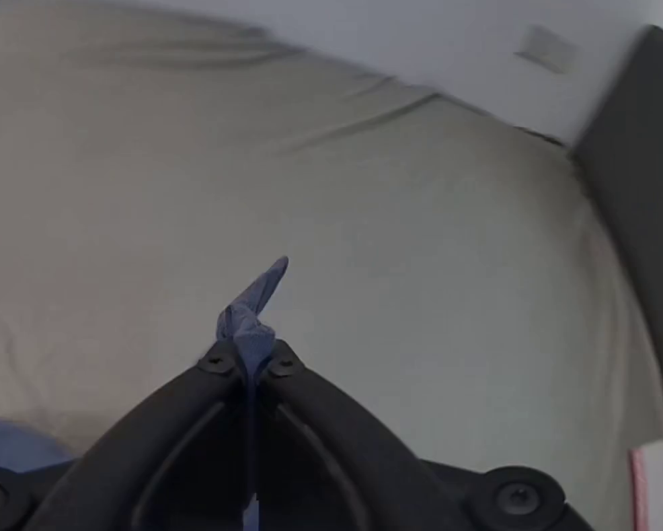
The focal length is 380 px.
The spot at pixel (505, 343) farther than the spot at pixel (298, 326) by?
a: 41.1 cm b: 25.1 cm c: 15.4 cm d: 9.4 cm
d
The spot at pixel (110, 12) farther than the spot at pixel (13, 190) by?
a: 22.9 cm b: 71.9 cm c: 40.6 cm
c
How far away does the spot at pixel (356, 108) sit from the point where this was shot?
a: 87.0 cm b: 56.6 cm
a
Depth of the spot at pixel (481, 187) from the viewer?
a: 122.7 cm b: 56.6 cm c: 83.4 cm d: 38.4 cm
c
How far does the spot at pixel (534, 192) lie from the point of view of this shot?
a: 91.0 cm b: 58.1 cm
a
Can you measure the spot at pixel (481, 187) to the spot at pixel (505, 343)?
a: 19.1 cm b: 39.3 cm c: 80.8 cm
b
